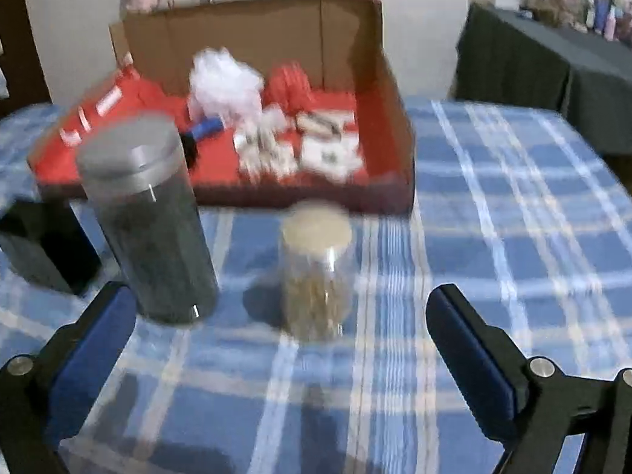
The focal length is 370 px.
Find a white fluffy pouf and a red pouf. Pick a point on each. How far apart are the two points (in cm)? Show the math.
White fluffy pouf: pixel (225, 81), depth ≈ 42.9 cm
Red pouf: pixel (291, 83), depth ≈ 42.7 cm
Difference across the image ≈ 7.9 cm
Depth difference = 42.9 - 42.7 = 0.2 cm
Distance = √(difference across the image² + depth difference²) = √(7.9² + 0.2²) = 7.9 cm
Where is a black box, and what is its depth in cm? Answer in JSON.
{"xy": [49, 245], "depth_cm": 21.8}
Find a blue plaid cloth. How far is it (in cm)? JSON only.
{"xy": [524, 220], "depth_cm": 27.6}
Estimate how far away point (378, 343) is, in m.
0.207
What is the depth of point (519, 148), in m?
0.368
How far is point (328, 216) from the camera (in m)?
0.193
